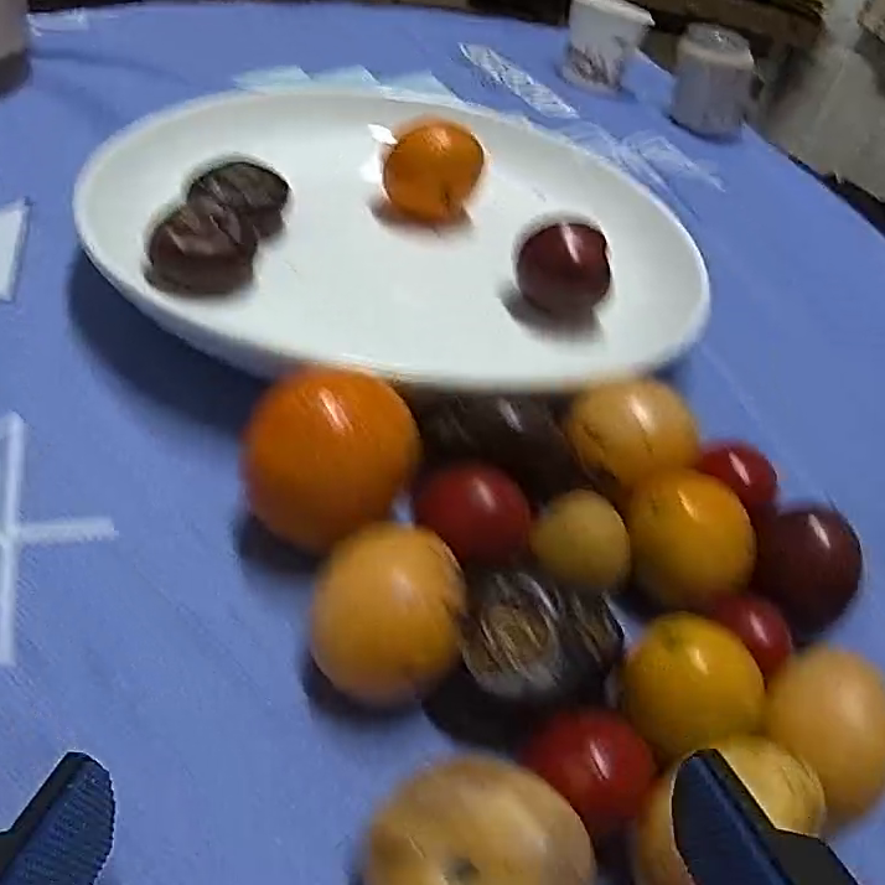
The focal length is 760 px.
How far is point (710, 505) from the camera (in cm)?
19.4
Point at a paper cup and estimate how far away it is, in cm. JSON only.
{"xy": [609, 29], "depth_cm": 51.2}
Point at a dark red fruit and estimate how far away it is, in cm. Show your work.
Position in the image: (470, 505)
Edges: (432, 473), (521, 552)
Span in the image = √((521 − 432)² + (552 − 473)²) = 119 px
True span ≈ 3.1 cm
Distance from the camera = focal length × true span ÷ span in the image = 760 × 3.1 ÷ 119 = 19.8 cm
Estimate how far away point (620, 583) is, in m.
0.213
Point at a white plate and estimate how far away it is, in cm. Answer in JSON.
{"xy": [353, 286], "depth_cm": 28.2}
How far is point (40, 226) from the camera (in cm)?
29.9
